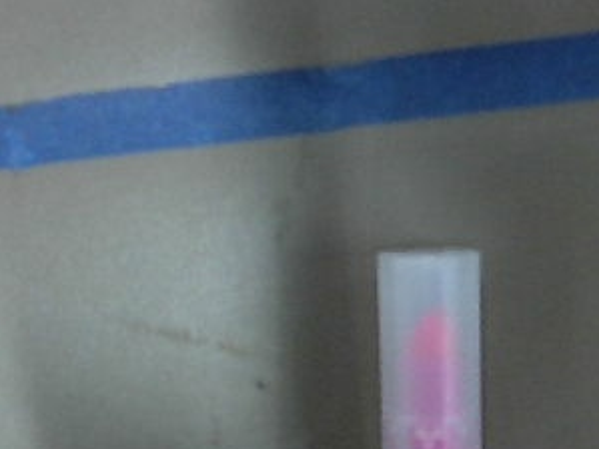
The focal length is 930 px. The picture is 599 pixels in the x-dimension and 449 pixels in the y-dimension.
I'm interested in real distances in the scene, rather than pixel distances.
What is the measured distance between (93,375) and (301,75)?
0.06 meters

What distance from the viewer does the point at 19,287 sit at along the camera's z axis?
0.15m

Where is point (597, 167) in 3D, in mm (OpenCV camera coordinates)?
(47, -9, 144)

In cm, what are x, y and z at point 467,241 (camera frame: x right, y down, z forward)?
(2.7, 0.3, 14.6)

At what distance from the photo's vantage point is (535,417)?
0.481 feet

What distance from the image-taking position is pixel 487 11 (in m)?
0.14

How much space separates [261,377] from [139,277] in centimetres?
2.5

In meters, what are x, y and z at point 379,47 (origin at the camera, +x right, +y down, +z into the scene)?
(0.012, -0.027, 0.145)

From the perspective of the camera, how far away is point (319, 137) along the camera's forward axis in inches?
5.77

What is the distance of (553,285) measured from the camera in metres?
0.14

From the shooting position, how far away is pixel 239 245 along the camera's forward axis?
0.15m

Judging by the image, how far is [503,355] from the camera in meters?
0.15

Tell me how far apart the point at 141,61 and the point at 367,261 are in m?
0.05

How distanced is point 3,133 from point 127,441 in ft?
0.17

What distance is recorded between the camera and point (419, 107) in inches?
5.71

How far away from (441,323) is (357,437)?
0.083 feet

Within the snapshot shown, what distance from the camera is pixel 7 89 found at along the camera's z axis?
5.87 inches
